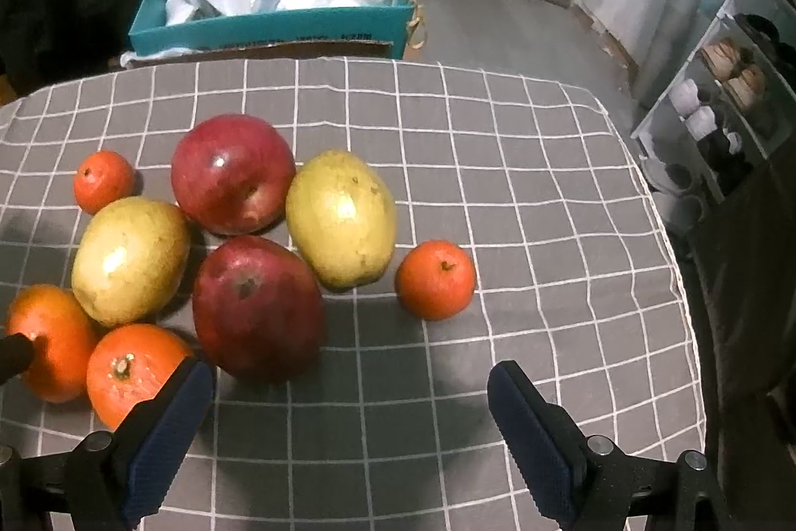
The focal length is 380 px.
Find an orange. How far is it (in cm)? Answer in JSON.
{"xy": [435, 277], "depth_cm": 20.0}
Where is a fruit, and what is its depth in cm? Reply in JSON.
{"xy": [129, 263], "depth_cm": 16.4}
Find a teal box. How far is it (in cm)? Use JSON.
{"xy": [384, 22], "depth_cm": 39.9}
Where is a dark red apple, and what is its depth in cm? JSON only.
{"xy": [233, 165], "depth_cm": 18.9}
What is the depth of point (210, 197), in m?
0.192
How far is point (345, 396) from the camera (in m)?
0.205
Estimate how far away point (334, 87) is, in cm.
27.9
